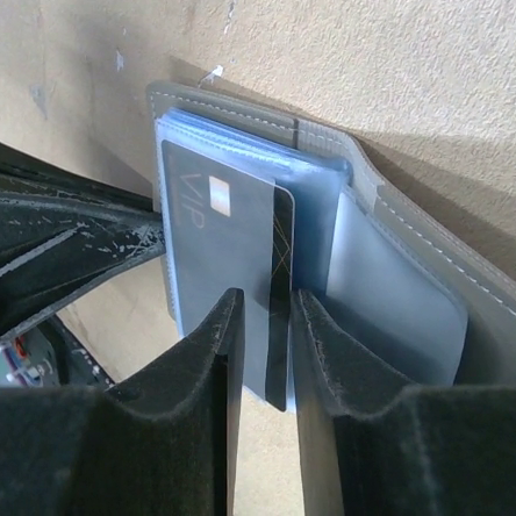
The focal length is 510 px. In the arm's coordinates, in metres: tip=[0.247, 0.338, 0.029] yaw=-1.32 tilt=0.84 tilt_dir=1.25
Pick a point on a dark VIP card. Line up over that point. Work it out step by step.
Dark VIP card: pixel (227, 208)
Spot straight below the gripper: (268, 296)
Error right in the image ≈ -0.015 m
Error up in the image ≈ 0.025 m
Image right, in the arm's axes = (cos(yaw), sin(yaw)) = (cos(-1.32), sin(-1.32)) = (0.248, -0.969)
Image up, in the arm's axes = (-sin(yaw), cos(yaw)) = (0.969, 0.248)
Move = error right × image right + error up × image up = -0.015 × (0.248, -0.969) + 0.025 × (0.969, 0.248) = (0.021, 0.021) m
New position = tip + move = (0.247, 0.338) + (0.021, 0.021) = (0.268, 0.359) m
Distance to move = √(0.021² + 0.021²) = 0.030 m
Lined up to begin with (within 0.02 m)? 0.030 ≥ 0.02, so no
